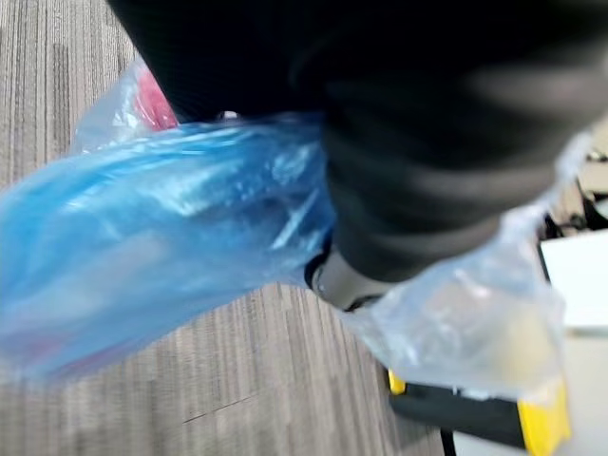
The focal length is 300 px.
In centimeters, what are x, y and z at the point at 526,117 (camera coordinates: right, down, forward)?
(3.6, -2.2, 5.0)

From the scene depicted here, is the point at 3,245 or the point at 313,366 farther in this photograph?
the point at 313,366

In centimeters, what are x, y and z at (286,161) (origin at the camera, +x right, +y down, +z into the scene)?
(-0.8, -2.8, 10.0)

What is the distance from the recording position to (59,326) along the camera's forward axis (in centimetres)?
9.6

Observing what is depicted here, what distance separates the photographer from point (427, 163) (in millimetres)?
59

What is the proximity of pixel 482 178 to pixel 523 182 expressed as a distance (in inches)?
0.40

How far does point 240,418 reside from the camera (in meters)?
0.61

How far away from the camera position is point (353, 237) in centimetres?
8.5

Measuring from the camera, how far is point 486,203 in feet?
0.21

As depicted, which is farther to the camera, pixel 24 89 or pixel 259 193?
pixel 24 89

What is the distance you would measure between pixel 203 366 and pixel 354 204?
1.980 feet

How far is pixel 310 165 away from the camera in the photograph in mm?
101

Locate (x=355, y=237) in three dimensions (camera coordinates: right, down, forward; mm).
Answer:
(13, -2, 85)

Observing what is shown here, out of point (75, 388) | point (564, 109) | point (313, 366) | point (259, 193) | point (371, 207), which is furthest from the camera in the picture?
point (313, 366)

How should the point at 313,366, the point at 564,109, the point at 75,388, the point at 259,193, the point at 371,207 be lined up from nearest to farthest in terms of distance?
the point at 564,109, the point at 371,207, the point at 259,193, the point at 75,388, the point at 313,366

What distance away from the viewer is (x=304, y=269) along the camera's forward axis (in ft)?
0.40

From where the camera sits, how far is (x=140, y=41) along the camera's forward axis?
0.245ft

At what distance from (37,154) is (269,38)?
0.60m

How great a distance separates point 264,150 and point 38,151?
582mm

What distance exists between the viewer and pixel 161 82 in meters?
0.09

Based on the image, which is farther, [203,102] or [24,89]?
[24,89]

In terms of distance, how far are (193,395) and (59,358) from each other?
0.54 m

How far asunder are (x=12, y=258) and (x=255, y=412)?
642 millimetres
